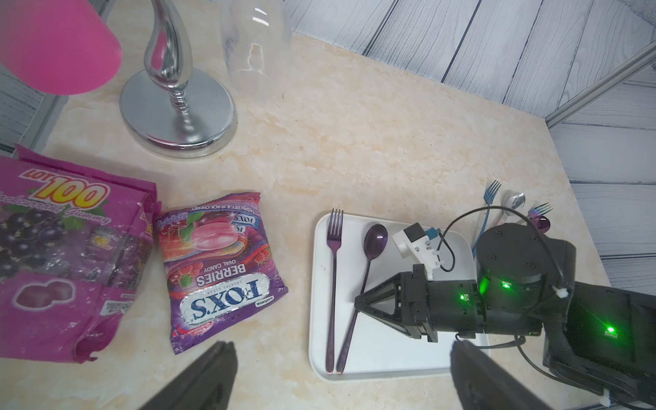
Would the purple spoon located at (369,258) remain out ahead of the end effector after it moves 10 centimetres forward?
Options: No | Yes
Yes
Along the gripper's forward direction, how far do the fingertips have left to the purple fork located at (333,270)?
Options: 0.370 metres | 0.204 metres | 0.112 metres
0.204 metres
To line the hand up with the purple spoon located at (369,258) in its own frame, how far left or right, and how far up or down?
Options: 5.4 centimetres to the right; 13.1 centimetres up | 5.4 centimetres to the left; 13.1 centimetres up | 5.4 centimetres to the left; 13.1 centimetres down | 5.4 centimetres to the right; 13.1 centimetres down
5.4 centimetres to the right; 13.1 centimetres down
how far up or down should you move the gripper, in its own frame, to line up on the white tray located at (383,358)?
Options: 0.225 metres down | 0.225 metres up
0.225 metres down
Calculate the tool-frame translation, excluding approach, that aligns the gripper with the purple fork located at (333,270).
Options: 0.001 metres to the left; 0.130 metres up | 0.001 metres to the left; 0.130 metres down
0.001 metres to the left; 0.130 metres down
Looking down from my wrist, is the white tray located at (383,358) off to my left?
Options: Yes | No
No
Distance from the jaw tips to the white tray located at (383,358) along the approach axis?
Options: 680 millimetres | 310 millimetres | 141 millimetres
141 millimetres
